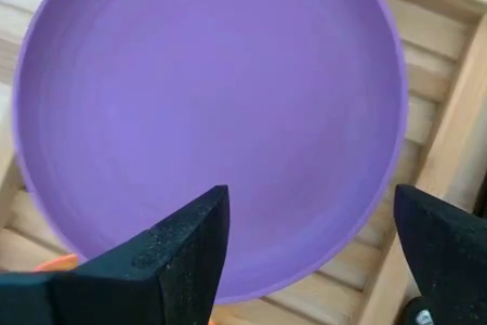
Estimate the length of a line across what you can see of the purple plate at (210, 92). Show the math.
Real size ≈ 19.3 cm
Edge pixels: (12, 122), (405, 122)
Size in the image = 405 - 12 = 393 px
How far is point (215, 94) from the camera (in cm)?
19.9
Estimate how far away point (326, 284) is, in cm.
20.5
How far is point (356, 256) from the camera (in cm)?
20.5
